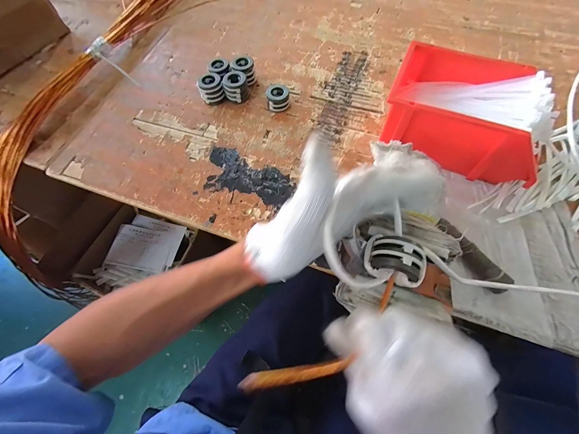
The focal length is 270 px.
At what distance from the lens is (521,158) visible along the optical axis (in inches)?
15.03

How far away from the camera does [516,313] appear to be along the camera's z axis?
37.0cm

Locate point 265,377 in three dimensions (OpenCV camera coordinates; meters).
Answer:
(-0.014, 0.092, 0.153)

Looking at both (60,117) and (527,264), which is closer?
(527,264)

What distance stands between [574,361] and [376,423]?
0.760m

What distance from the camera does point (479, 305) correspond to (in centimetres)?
37.3

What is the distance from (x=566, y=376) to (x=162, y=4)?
1.392 meters

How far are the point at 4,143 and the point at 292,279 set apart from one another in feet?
2.101

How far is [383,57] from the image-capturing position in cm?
61.5

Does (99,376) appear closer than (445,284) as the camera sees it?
Yes

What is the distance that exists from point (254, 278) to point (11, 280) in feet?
5.977

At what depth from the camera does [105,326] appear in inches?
10.10

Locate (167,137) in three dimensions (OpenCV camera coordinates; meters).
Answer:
(-0.242, -0.157, 0.529)

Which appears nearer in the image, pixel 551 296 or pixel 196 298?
pixel 196 298

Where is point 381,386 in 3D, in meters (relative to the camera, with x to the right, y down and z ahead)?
(0.062, 0.114, 0.180)

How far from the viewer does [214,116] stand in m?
0.551

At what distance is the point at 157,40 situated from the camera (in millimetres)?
684

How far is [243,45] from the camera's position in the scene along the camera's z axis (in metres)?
0.654

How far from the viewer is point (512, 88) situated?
1.338ft

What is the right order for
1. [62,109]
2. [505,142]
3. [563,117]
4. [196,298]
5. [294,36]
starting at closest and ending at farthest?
[196,298], [505,142], [563,117], [62,109], [294,36]

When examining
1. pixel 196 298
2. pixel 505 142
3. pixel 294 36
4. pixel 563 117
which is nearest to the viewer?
pixel 196 298

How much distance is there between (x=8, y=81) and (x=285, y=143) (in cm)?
71.3

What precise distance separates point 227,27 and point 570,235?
833 millimetres
